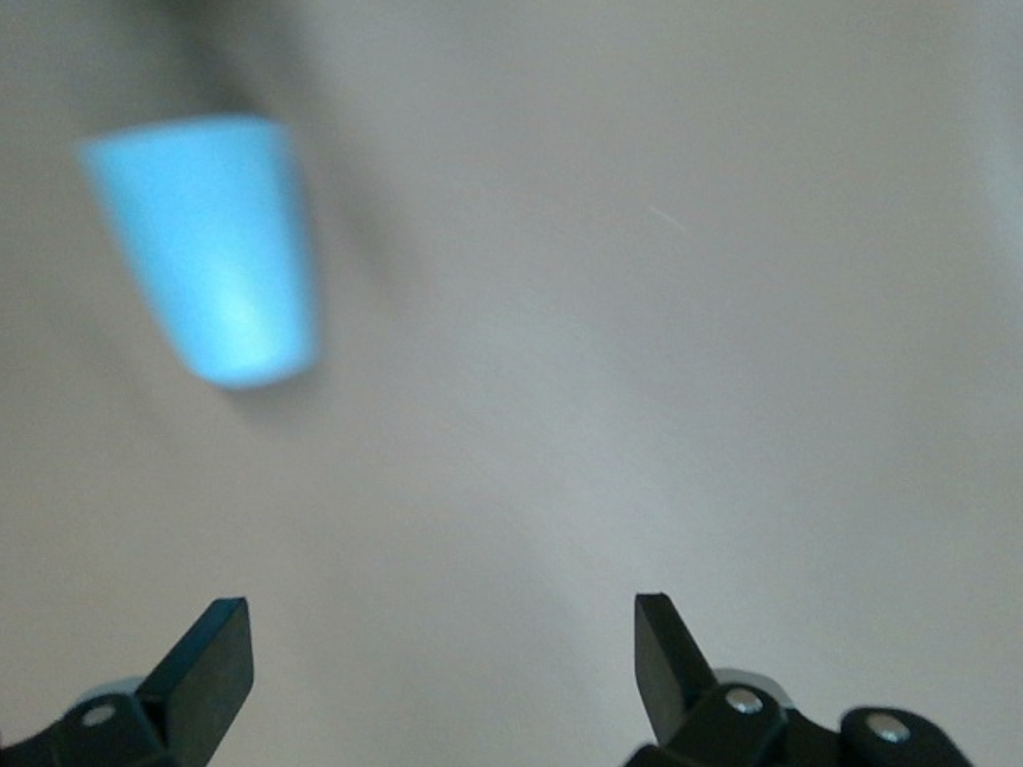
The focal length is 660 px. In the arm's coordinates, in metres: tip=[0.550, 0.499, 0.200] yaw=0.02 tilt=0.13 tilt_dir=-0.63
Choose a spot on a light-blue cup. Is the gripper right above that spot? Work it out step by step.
Light-blue cup: at (200, 195)
Spot straight below the gripper: (425, 409)
Error right in the image ~ -0.086 m
Error up in the image ~ 0.109 m
Image right, in the arm's axes = (cos(yaw), sin(yaw)) = (cos(0.02), sin(0.02)) = (1.000, 0.020)
Image up, in the arm's axes = (-sin(yaw), cos(yaw)) = (-0.020, 1.000)
Move = error right * image right + error up * image up = -0.086 * (1.000, 0.020) + 0.109 * (-0.020, 1.000) = (-0.088, 0.107) m
New position = tip + move = (0.550, 0.499) + (-0.088, 0.107) = (0.462, 0.606) m
Distance to move = sqrt((-0.088)**2 + 0.107**2) = 0.139 m
Lined up (within 0.02 m)? 0.139 >= 0.02, so no
